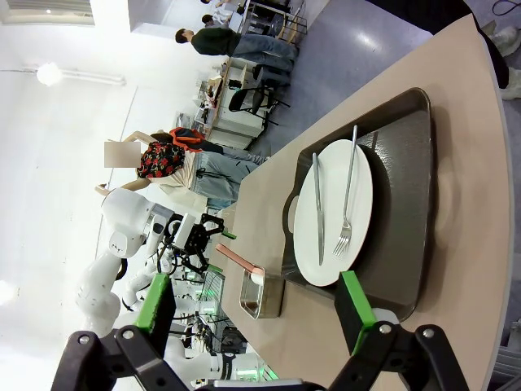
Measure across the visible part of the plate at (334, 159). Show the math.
True size ≈ 25.2 cm
Opposite edges: (319, 285), (347, 140)
Size in pixels = √((347 − 319)² + (285 − 140)²) = 148 px
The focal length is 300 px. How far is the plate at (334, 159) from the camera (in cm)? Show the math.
Depth = focal length × true size ÷ size in pixels = 300 × 25.2 ÷ 148 = 51.1 cm
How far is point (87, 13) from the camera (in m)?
2.856
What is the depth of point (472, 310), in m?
0.223
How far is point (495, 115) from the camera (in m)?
0.231
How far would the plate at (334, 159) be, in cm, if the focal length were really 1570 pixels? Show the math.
Depth = focal length × true size ÷ size in pixels = 1570 × 25.2 ÷ 148 = 267.3 cm
